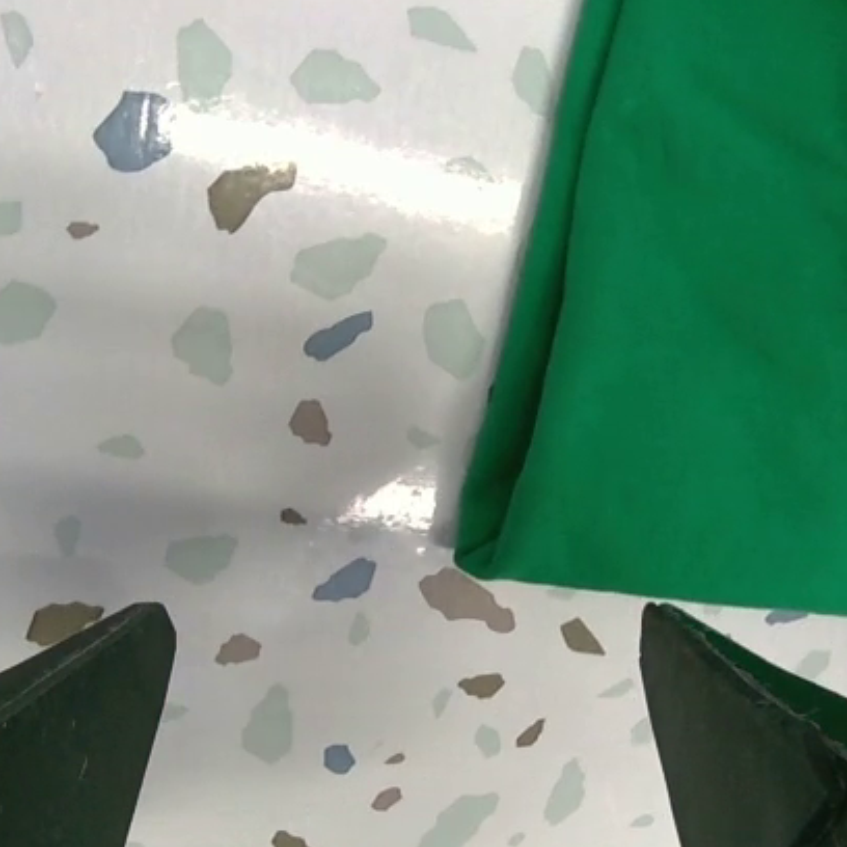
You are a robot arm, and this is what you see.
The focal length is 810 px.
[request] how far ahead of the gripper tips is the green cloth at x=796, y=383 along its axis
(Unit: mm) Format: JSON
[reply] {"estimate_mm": 89}
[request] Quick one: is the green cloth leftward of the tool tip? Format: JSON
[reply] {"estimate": false}
